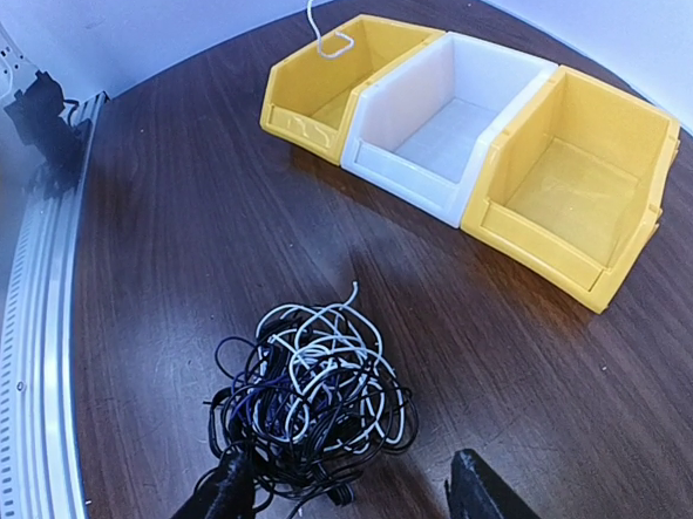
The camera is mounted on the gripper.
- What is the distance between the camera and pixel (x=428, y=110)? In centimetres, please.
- ~37.9 cm
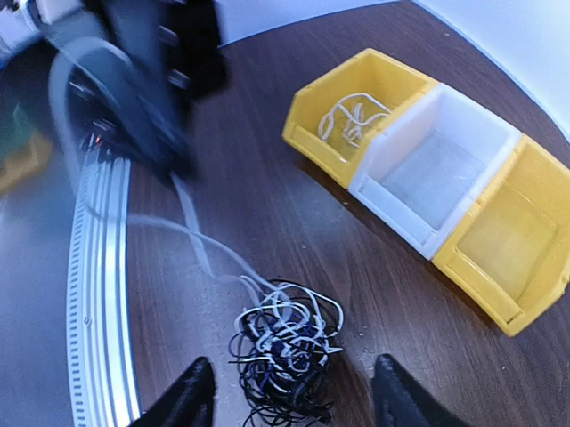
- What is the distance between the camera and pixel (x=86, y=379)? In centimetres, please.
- ~30.3 cm
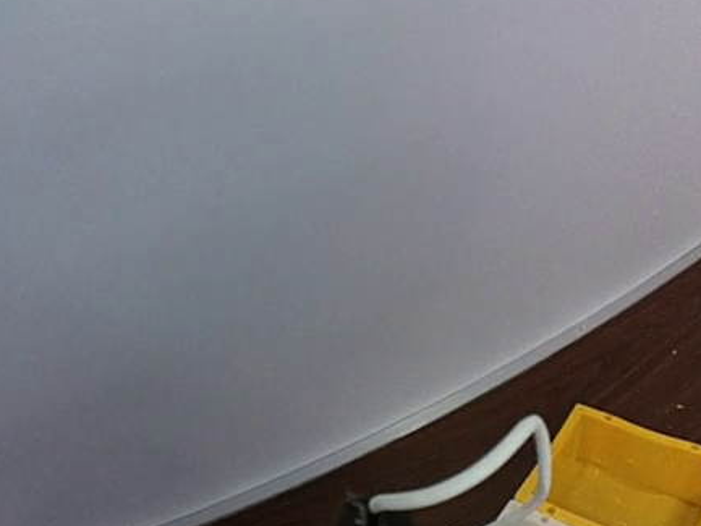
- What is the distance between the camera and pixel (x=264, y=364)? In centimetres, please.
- ~52.2 cm
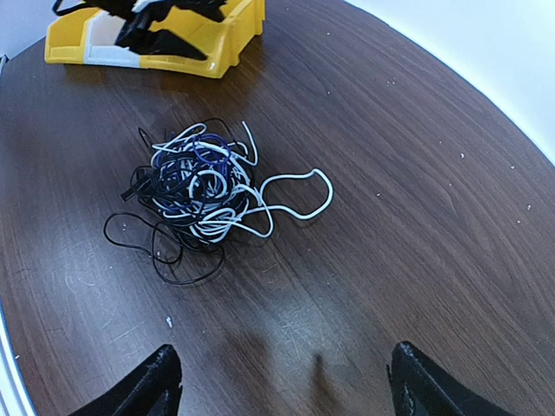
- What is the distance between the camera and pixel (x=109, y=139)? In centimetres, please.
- ~30.4 cm
